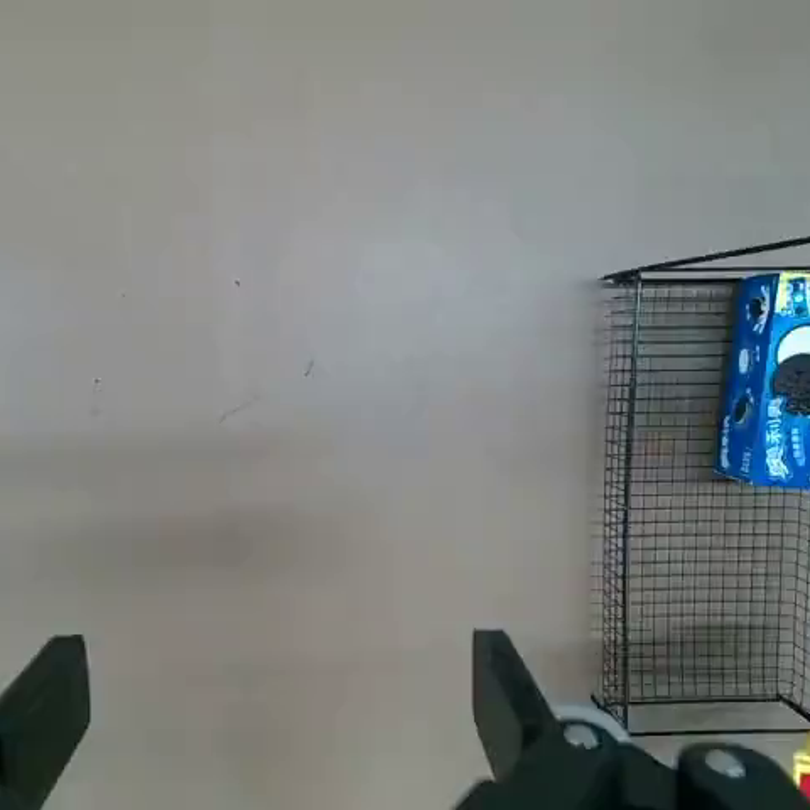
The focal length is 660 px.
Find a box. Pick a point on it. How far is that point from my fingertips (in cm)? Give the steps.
Where the fingertips would meet: at (287, 637), depth: about 15.6 cm
Box: at (777, 421), depth: about 52.5 cm
Forward = object depth - fingertip depth = 52.5 - 15.6 = 36.9 cm
Right of the fingertips: about 37.6 cm
Down from the fingertips: about -4.4 cm
Distance = sqrt(forward^2 + right^2 + down^2) = sqrt(36.9^2 + 37.6^2 + (-4.4)^2) = 52.9 cm
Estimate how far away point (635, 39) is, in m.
0.559
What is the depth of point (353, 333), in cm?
58.5
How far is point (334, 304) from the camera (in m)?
0.582
